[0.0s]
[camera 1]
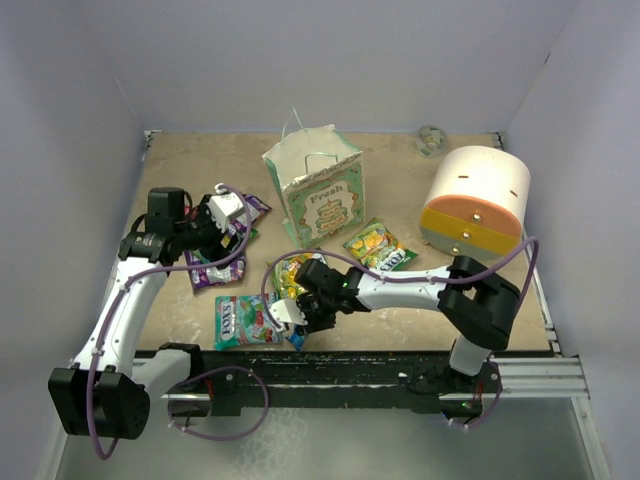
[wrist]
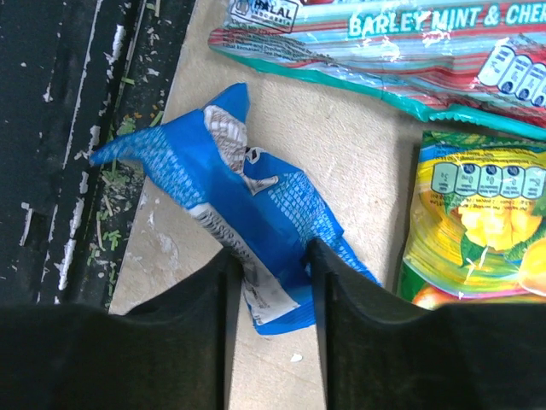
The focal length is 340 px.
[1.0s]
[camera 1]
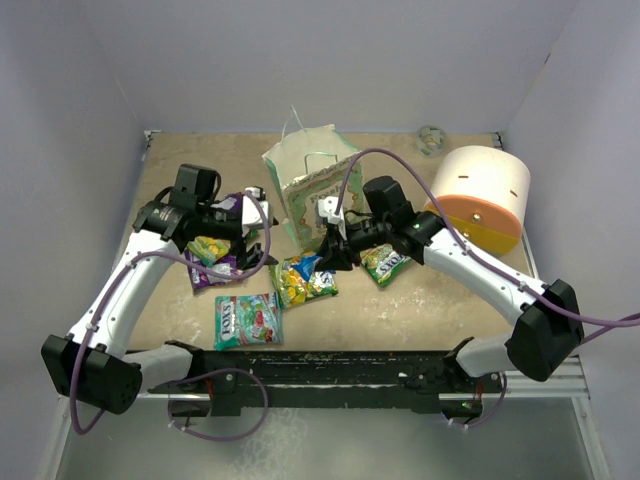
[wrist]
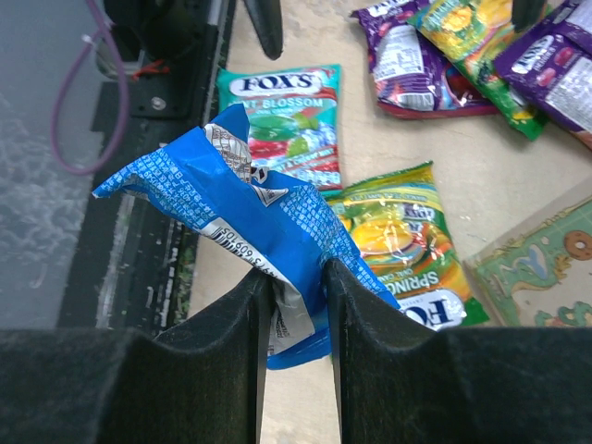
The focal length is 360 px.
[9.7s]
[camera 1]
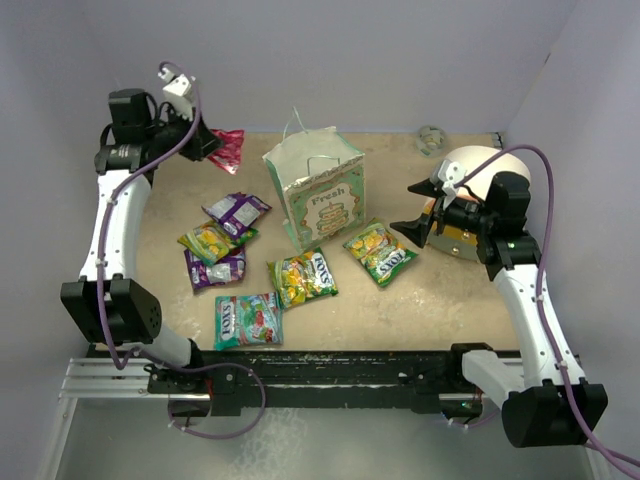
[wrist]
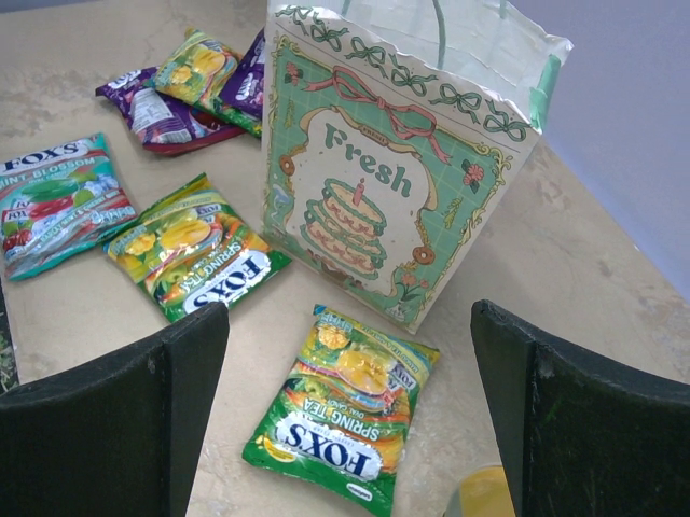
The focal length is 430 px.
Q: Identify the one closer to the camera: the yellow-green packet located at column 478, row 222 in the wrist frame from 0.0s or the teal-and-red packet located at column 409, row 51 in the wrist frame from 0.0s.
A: teal-and-red packet
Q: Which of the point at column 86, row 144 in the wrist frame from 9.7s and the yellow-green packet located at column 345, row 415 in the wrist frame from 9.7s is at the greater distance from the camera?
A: point at column 86, row 144 in the wrist frame from 9.7s
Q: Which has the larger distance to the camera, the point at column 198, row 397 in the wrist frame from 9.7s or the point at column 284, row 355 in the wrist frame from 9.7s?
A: point at column 284, row 355 in the wrist frame from 9.7s
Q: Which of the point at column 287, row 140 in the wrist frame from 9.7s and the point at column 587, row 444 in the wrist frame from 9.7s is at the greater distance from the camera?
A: point at column 287, row 140 in the wrist frame from 9.7s
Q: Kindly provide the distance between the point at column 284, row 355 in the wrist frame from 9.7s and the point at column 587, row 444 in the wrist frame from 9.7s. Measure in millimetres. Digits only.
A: 369
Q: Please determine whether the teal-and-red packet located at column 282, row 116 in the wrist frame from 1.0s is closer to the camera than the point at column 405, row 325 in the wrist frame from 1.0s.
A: nope
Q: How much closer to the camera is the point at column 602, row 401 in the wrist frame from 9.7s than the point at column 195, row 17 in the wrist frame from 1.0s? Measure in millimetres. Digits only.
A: 354
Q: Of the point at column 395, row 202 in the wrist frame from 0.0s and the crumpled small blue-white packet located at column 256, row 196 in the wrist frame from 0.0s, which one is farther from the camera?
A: point at column 395, row 202 in the wrist frame from 0.0s
